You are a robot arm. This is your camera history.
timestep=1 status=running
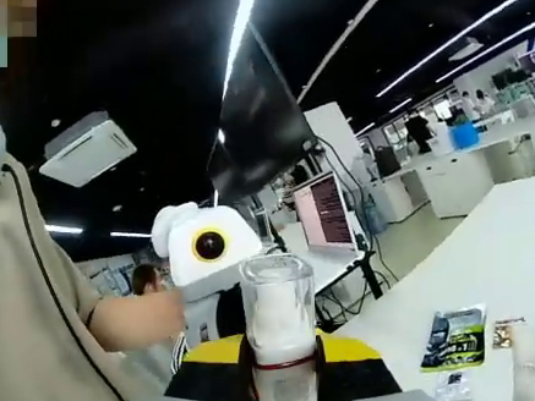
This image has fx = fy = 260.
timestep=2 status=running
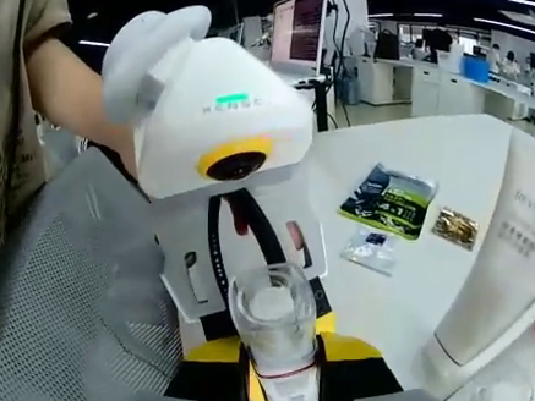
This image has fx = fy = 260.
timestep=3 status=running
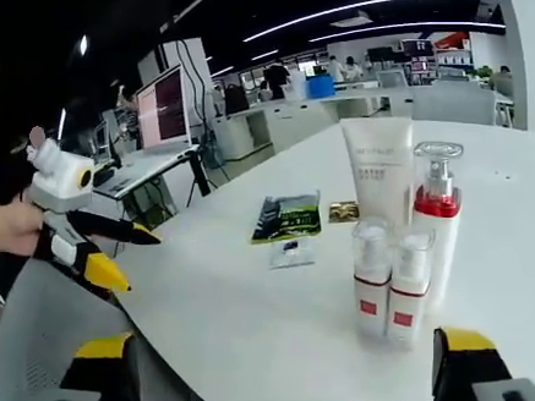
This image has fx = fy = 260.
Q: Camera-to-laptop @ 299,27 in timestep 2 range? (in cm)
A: about 56.2 cm
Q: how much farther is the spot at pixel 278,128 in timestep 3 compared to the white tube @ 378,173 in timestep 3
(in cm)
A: about 286.6 cm
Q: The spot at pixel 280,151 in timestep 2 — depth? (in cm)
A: about 9.0 cm
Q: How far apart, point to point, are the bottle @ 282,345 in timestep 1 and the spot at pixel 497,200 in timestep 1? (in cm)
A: about 104.2 cm
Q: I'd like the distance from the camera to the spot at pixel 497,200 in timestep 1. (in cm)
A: about 68.1 cm
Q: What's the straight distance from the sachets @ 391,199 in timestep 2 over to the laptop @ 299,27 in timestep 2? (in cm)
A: about 51.5 cm
